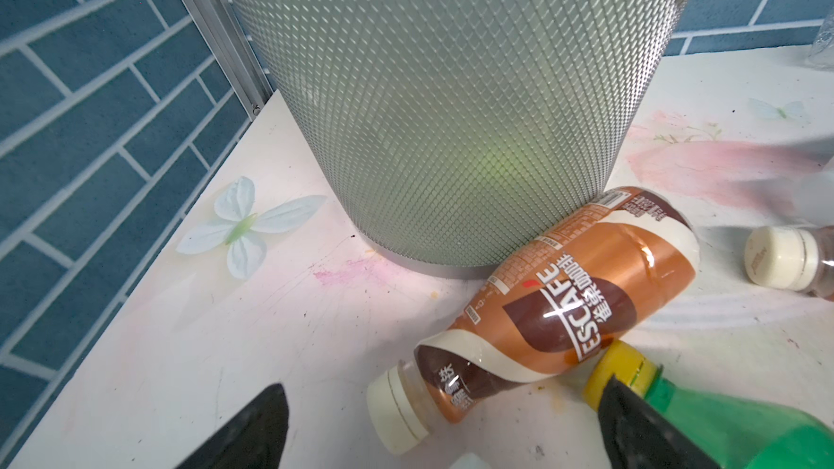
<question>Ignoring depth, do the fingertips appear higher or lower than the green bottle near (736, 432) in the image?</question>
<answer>higher</answer>
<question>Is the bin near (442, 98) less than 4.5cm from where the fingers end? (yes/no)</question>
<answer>no</answer>
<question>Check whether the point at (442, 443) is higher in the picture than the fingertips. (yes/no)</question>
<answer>no</answer>
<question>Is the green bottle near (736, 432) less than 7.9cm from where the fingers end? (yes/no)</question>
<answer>no</answer>
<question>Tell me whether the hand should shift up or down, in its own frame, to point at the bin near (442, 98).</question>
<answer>up</answer>
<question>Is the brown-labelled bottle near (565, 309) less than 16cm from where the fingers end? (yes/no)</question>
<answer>yes</answer>
